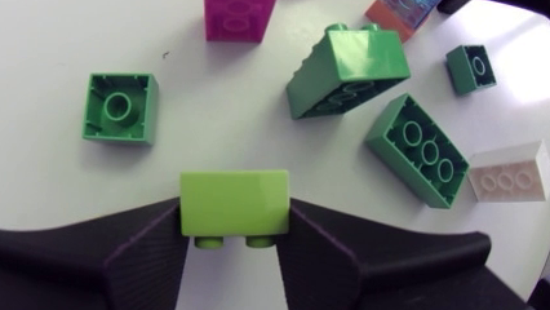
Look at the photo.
> Say which is more distant from the camera: pixel <380, 18> or pixel <451, 18>.
pixel <451, 18>
> Can you measure pixel <451, 18> to pixel <380, 18>? (Unit: centimeters)
8.5 centimetres
> Give the depth of pixel <320, 193> relative to the camera. (Unit: centimeters)
15.2 centimetres
> Estimate, in the real 3D scene, the distance from pixel <320, 193> to pixel <296, 51>. (Unit: centimeters)
7.8 centimetres
